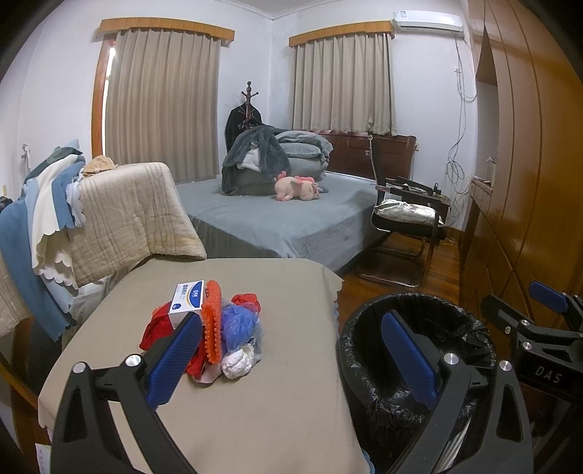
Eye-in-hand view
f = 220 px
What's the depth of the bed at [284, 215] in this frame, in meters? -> About 1.123 m.
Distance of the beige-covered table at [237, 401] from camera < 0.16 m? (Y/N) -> N
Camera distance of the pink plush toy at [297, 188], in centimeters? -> Maybe 141.3 cm.
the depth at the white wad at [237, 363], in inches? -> Looks like 11.4 in.
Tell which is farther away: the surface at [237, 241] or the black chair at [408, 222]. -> The black chair at [408, 222] is deeper.
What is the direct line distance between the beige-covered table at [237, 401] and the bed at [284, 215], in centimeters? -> Estimated: 94.4 cm.
